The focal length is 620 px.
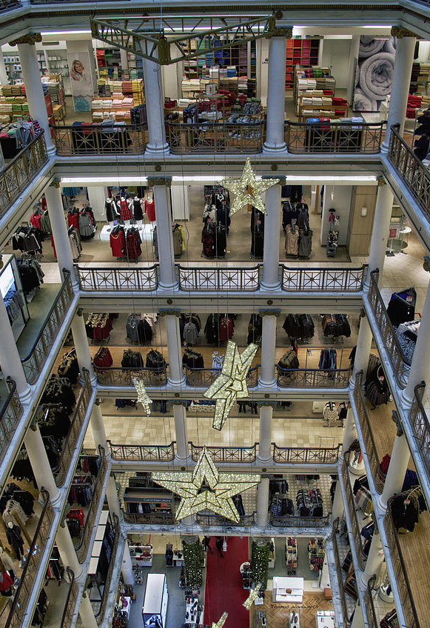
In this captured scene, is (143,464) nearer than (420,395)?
No

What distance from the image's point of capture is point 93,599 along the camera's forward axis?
17022 mm

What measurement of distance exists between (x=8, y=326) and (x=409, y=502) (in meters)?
7.73

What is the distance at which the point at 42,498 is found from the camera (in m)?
12.5

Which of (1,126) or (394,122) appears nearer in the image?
(394,122)

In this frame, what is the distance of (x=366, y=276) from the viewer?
47.7 ft

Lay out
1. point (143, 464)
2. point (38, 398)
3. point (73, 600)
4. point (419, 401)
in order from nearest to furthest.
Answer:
point (419, 401) → point (38, 398) → point (73, 600) → point (143, 464)

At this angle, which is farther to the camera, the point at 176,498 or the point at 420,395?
the point at 176,498

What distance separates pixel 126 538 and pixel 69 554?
520 cm

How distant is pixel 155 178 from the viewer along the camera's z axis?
13377 millimetres

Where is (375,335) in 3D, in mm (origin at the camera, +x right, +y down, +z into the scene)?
(3296, 448, 12705)

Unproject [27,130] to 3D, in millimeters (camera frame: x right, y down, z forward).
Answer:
(-3813, -3731, 12691)

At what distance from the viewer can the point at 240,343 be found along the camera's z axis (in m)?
18.2

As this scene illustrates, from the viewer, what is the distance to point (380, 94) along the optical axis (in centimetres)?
1821

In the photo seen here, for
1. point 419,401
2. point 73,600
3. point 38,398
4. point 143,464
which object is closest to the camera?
point 419,401

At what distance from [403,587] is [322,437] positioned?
331 inches

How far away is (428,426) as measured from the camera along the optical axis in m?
9.05

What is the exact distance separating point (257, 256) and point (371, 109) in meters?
5.71

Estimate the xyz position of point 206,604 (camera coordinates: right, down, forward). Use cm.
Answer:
(-25, 910, 1940)

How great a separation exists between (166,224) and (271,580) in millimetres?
12372

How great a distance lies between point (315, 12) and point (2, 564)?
39.3 ft

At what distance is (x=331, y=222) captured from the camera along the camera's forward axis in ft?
59.5

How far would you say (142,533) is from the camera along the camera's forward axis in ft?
62.6
